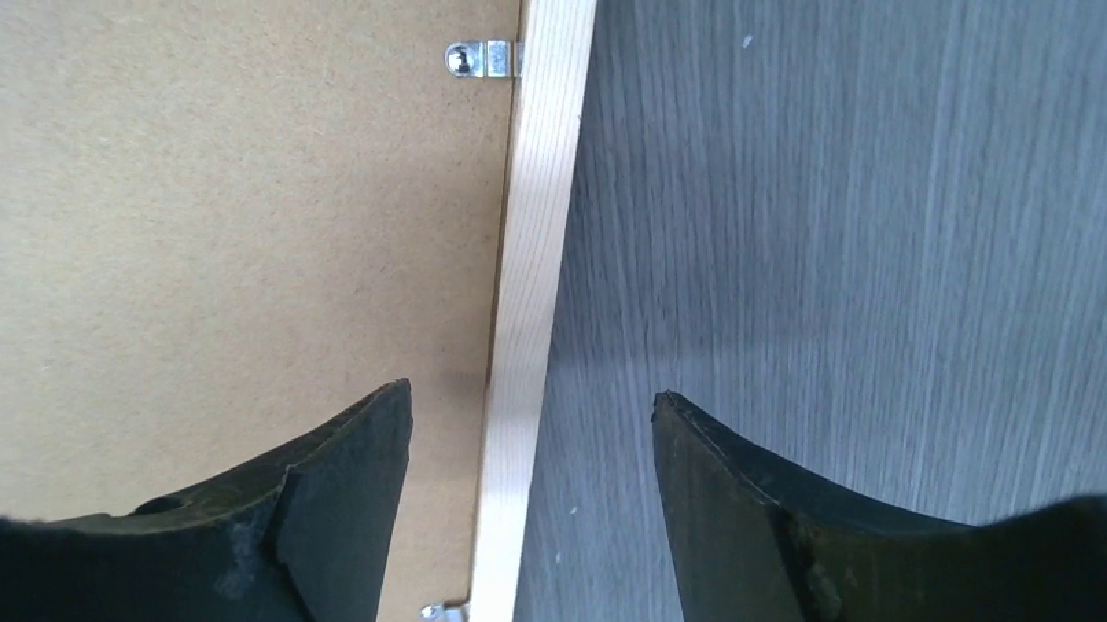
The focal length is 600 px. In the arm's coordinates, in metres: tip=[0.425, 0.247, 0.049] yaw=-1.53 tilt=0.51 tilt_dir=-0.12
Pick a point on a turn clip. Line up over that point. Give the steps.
Turn clip: at (482, 58)
Spot straight below the gripper: (522, 366)
Error right in the image ≈ -0.009 m
Error up in the image ≈ 0.079 m
Image right, in the arm's axes = (cos(yaw), sin(yaw)) = (cos(-1.53), sin(-1.53)) = (0.041, -0.999)
Image up, in the arm's axes = (-sin(yaw), cos(yaw)) = (0.999, 0.041)
Move = error right × image right + error up × image up = -0.009 × (0.041, -0.999) + 0.079 × (0.999, 0.041) = (0.079, 0.012) m
New position = tip + move = (0.425, 0.247) + (0.079, 0.012) = (0.504, 0.259) m
Distance to move = √(0.079² + 0.012²) = 0.080 m
Lined up already (within 0.02 m)? 0.080 ≥ 0.02, so no
